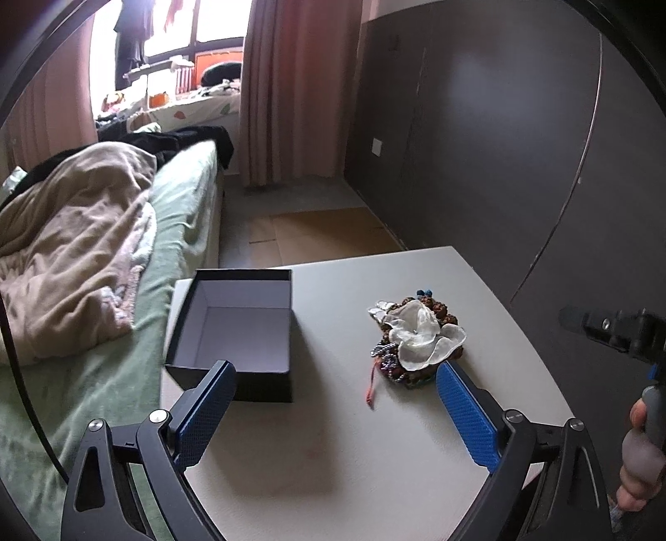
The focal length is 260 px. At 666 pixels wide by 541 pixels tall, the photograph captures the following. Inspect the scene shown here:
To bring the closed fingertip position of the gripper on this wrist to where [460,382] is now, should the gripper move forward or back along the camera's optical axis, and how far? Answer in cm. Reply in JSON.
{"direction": "back", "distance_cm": 4.3}

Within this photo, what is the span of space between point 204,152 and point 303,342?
34.98 inches

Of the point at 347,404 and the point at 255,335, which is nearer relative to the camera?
the point at 347,404

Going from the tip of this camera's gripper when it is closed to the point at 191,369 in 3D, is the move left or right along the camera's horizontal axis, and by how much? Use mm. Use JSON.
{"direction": "left", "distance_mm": 104}

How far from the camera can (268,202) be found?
1374 millimetres

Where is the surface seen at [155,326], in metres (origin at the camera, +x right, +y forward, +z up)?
(-0.221, 0.257, -0.046)

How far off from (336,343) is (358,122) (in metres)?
1.481

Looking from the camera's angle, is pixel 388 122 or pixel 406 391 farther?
pixel 388 122

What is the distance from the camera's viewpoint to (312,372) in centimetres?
23.7

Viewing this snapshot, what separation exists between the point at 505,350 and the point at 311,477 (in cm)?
26.4

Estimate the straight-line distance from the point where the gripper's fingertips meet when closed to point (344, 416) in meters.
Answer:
0.109

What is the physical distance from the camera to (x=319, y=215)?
1.309m

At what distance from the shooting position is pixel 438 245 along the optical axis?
0.924m

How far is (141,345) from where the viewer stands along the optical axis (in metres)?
0.231

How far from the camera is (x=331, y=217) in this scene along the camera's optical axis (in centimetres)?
131.1

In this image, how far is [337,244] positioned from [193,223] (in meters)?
0.717

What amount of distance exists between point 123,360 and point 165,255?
8.00 inches

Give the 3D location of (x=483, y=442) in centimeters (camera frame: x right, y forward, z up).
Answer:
(4.8, 6.2, -5.0)

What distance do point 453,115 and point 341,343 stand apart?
2.855 feet

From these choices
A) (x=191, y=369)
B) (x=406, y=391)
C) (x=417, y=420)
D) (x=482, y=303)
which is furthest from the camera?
(x=482, y=303)

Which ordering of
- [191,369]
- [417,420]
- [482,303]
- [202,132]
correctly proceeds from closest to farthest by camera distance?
1. [191,369]
2. [417,420]
3. [482,303]
4. [202,132]

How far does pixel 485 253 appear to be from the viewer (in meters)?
0.703

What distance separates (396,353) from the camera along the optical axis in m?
0.232

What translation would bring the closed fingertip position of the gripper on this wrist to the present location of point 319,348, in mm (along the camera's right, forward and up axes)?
(-16, 126, -25)

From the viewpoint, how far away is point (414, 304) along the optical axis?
252 mm

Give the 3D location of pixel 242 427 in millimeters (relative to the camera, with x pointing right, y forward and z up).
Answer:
(-80, 187, -119)

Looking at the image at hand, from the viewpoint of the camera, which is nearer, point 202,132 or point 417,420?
point 417,420
